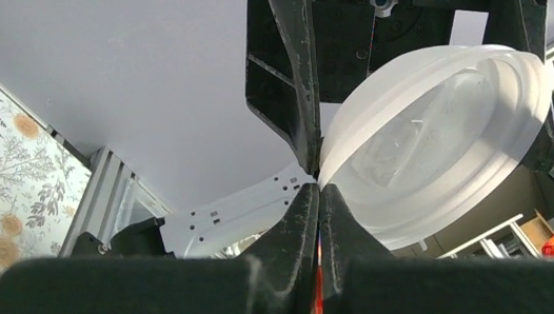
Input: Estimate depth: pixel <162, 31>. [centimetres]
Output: It's 76 centimetres away.
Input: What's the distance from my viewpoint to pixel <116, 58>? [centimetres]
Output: About 77 centimetres from the camera.
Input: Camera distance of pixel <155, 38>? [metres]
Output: It's roughly 0.76 metres from the lens.
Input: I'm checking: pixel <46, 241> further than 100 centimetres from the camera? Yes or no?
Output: No
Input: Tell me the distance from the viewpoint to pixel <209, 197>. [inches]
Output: Looks like 38 inches.
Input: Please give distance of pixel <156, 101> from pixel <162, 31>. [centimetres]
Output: About 13 centimetres.
